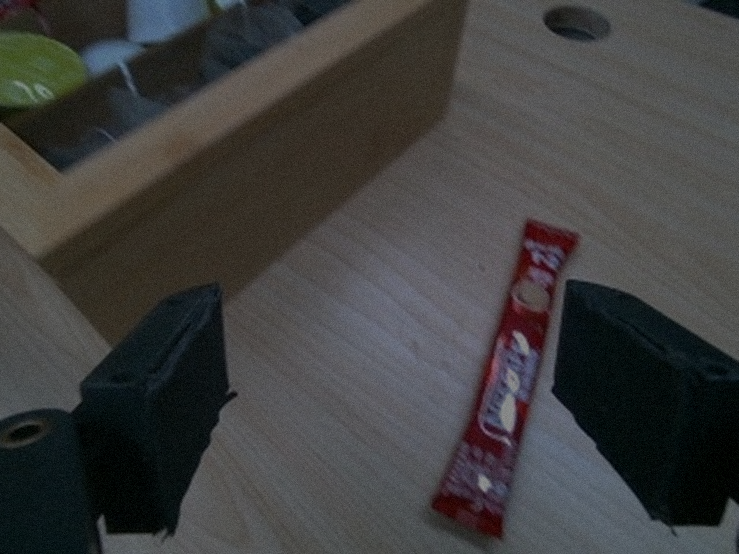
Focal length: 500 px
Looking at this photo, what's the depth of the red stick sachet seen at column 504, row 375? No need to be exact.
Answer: 21 cm
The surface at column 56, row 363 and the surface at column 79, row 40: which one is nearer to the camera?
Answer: the surface at column 56, row 363
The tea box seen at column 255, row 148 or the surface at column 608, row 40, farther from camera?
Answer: the surface at column 608, row 40
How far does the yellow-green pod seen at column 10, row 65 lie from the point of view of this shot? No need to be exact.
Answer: 21 cm
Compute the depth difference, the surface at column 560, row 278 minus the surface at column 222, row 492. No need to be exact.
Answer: 6 cm
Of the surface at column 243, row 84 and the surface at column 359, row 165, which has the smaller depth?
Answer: the surface at column 243, row 84
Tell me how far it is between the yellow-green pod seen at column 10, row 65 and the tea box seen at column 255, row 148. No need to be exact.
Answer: 13 cm
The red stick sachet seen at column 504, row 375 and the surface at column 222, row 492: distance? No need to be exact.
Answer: 12 cm
